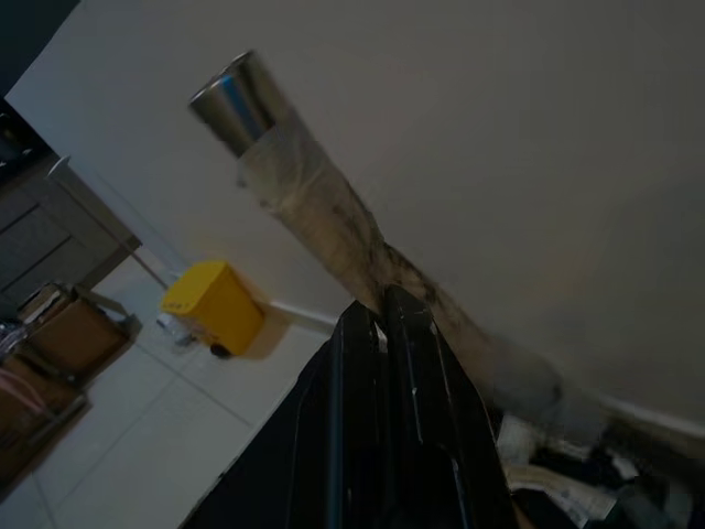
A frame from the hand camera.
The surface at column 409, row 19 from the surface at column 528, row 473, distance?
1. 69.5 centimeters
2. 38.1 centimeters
1.
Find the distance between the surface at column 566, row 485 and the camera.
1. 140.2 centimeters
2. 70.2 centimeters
2.
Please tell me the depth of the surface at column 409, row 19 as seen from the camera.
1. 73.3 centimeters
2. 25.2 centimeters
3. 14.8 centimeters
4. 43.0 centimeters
4.
